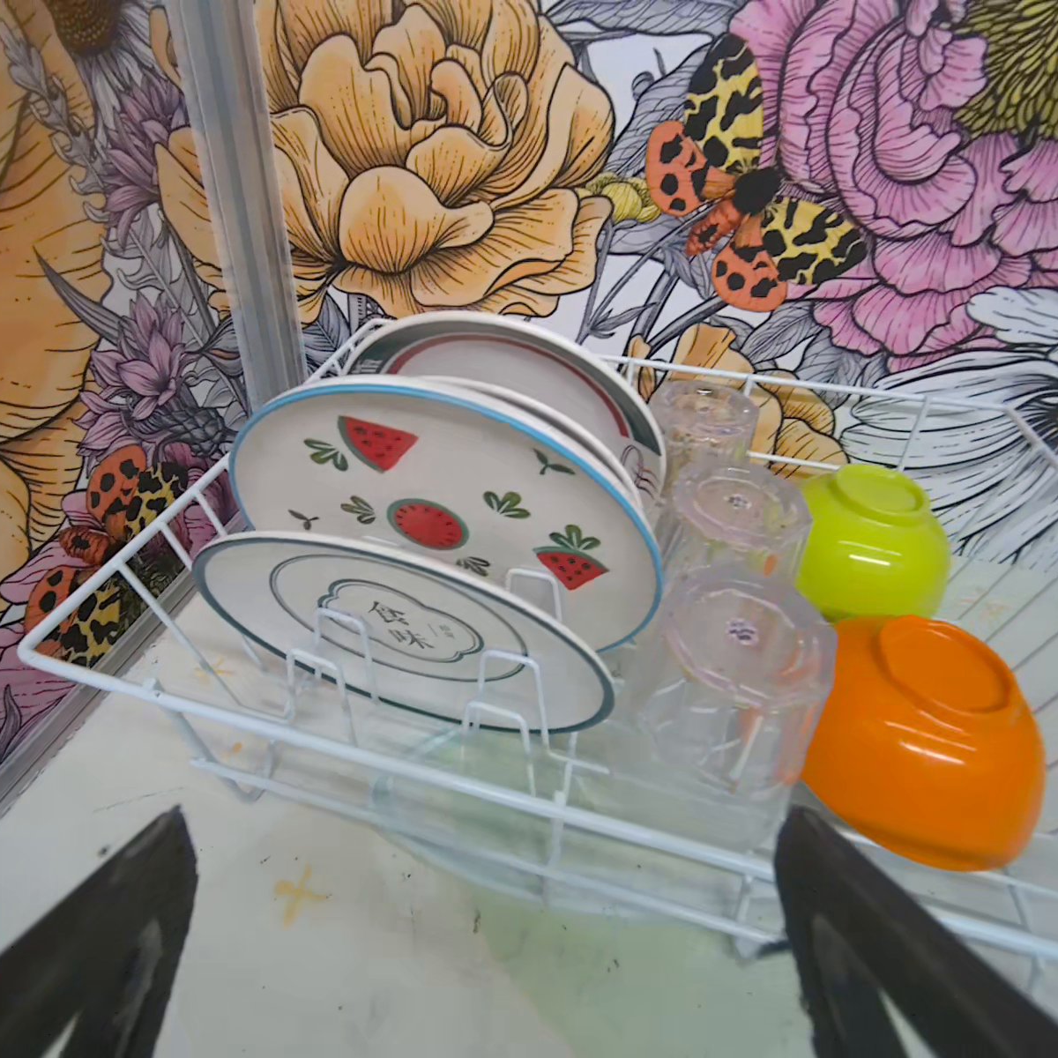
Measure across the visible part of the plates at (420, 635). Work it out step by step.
Actual span ≈ 17.3 cm
Edge pixels: (196, 561), (613, 700)
Apparent span = √((613 − 196)² + (700 − 561)²) = 440 px
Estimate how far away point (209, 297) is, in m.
0.454
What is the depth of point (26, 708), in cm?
36.1
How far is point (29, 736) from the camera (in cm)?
36.6
